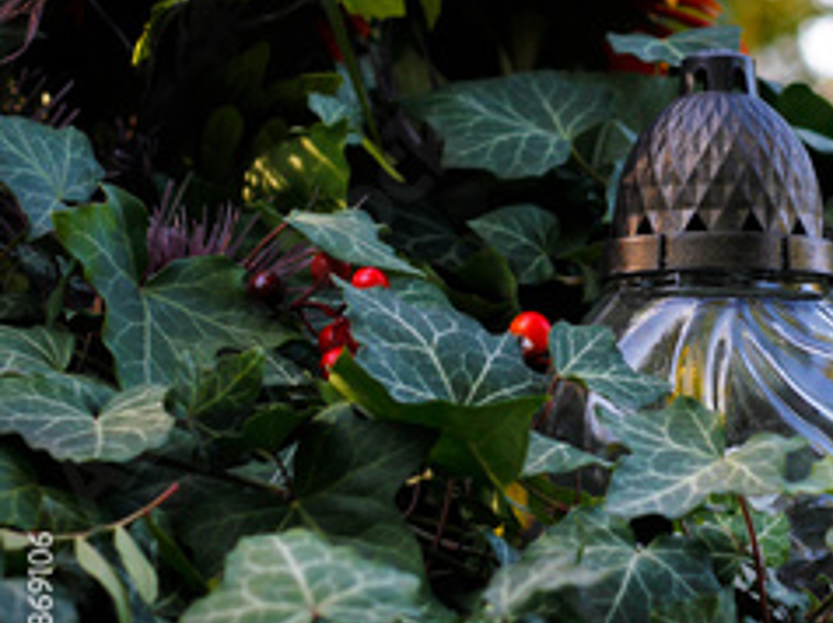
Width-wise, the metal lantern lid comes in at 2.7 inches.
The direct distance between the glass candle holder at (740, 278) and the metal lantern lid at (719, 187) works out to 1.2 inches.
The variegated ivy leaf at (309, 596) and the glass lantern body at (757, 358) sit about 7.9 inches from each other.
